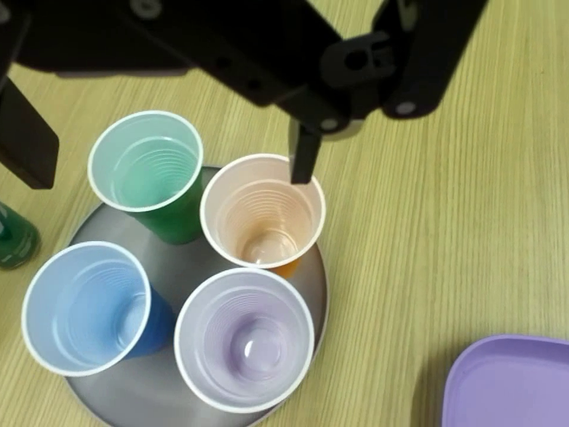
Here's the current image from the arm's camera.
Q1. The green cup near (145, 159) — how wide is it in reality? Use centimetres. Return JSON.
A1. {"answer_cm": 8.6}

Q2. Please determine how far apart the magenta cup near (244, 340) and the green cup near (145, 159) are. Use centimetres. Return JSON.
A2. {"answer_cm": 18.7}

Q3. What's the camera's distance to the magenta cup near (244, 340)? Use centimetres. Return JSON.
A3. {"answer_cm": 39.7}

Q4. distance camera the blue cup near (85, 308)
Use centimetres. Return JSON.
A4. {"answer_cm": 36.7}

